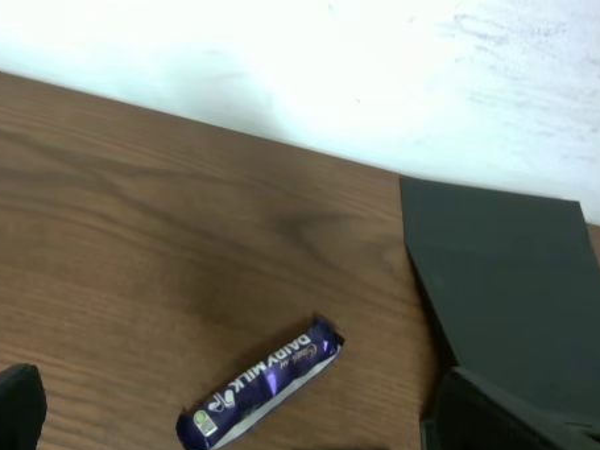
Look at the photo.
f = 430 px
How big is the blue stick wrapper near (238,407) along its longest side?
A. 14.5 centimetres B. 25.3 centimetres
A.
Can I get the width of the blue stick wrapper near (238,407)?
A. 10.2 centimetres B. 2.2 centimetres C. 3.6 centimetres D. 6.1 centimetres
C.
